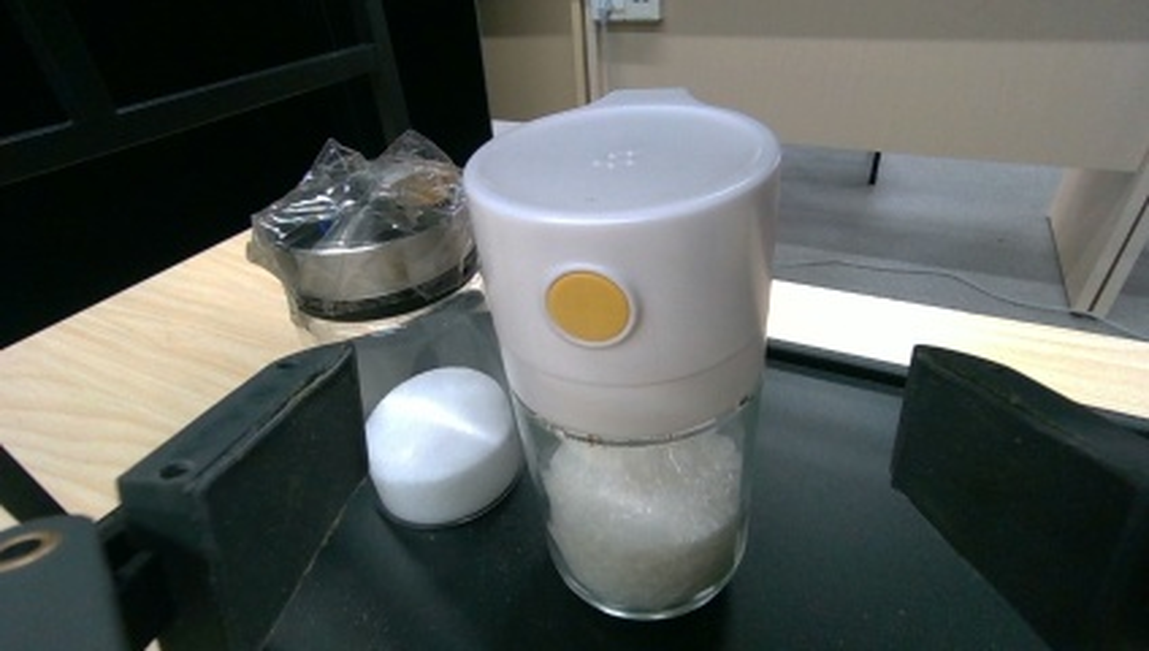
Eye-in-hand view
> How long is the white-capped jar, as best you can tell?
13.4 cm
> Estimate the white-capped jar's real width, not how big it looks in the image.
5.4 cm
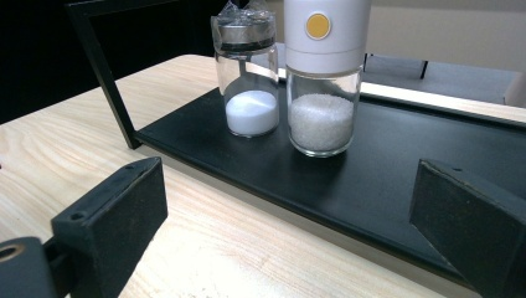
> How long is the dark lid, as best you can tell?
5.3 cm
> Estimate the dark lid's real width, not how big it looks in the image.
2.8 cm
